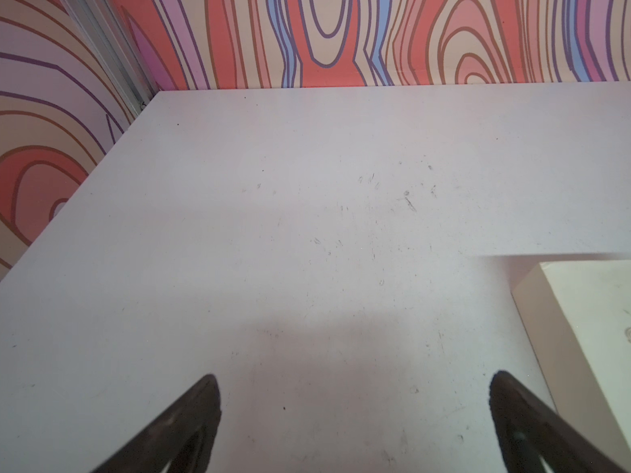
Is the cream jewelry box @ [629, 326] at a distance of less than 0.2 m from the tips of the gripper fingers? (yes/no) Yes.
